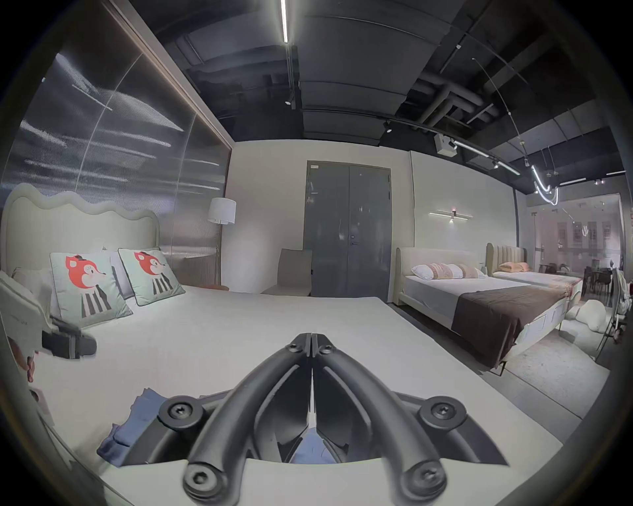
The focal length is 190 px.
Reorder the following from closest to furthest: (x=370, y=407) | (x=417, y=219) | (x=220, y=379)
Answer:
(x=370, y=407), (x=220, y=379), (x=417, y=219)

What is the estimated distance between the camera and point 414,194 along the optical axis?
292.8 centimetres

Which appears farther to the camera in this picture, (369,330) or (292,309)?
(292,309)

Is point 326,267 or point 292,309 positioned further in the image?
point 326,267

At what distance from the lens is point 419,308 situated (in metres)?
2.143

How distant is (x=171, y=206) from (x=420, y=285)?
313.8 cm

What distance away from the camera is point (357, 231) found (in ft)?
9.672

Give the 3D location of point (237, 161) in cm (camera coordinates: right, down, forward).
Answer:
(-138.8, -162.6, 283.5)

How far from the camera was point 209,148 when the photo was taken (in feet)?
7.150

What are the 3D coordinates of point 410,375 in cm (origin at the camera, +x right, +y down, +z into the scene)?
(27.7, 35.4, 43.0)

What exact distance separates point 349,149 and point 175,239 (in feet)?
9.754

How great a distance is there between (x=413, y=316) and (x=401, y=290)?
0.557 m

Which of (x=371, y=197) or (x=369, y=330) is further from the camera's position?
(x=371, y=197)

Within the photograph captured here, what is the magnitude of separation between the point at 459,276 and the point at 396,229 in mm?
1307

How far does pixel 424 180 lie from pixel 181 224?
12.727 ft

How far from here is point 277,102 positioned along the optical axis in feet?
9.222

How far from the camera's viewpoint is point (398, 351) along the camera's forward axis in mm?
578

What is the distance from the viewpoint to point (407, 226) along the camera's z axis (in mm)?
2968

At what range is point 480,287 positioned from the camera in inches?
63.13

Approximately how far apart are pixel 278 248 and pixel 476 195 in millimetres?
4256

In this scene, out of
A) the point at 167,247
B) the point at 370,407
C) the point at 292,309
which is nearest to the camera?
the point at 370,407

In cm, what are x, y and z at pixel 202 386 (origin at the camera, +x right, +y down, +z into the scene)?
(-28.6, 33.3, 33.5)

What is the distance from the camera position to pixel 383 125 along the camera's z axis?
2.309 metres
